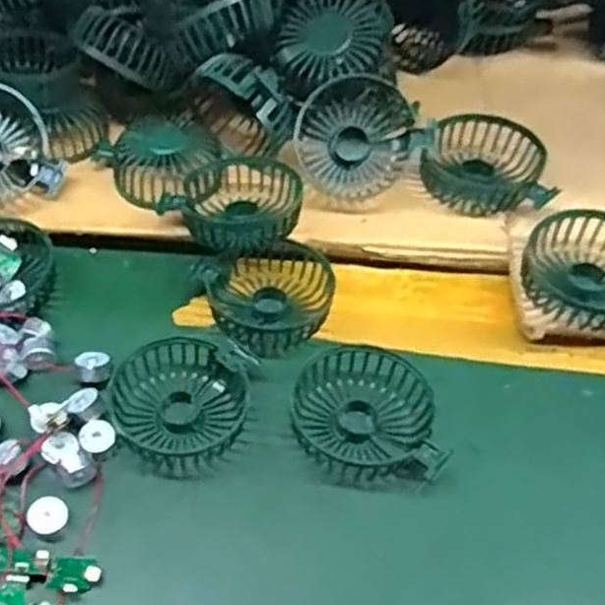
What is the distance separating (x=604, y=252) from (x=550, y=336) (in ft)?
0.268

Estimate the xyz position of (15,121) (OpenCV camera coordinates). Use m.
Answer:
(-0.234, -0.146, 0.590)

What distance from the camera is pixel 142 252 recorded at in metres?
0.567

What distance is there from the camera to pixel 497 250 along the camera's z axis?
22.81 inches

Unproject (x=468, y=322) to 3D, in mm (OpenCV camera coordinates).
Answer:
(119, 18, 568)

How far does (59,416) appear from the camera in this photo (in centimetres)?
44.9

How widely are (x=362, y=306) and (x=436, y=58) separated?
0.954 feet

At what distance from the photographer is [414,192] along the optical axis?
0.600m

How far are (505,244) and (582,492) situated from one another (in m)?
0.193

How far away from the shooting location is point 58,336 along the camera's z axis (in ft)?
1.643

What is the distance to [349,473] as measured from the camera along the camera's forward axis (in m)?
0.457

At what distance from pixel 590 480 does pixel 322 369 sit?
0.587 ft

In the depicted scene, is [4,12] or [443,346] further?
[4,12]

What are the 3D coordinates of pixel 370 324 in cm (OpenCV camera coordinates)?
(4.9, 1.9, 56.5)

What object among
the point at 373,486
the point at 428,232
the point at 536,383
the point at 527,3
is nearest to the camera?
the point at 373,486

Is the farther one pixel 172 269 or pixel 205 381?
pixel 172 269

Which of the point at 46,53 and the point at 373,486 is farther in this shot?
the point at 46,53

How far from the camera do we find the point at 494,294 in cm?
57.1

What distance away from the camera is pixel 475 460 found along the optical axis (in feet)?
1.612

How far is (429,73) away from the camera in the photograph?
734mm

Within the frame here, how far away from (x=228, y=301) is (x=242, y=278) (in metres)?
0.026

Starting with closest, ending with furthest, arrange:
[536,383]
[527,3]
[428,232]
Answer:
[536,383], [428,232], [527,3]

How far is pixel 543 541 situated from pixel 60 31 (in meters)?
0.535
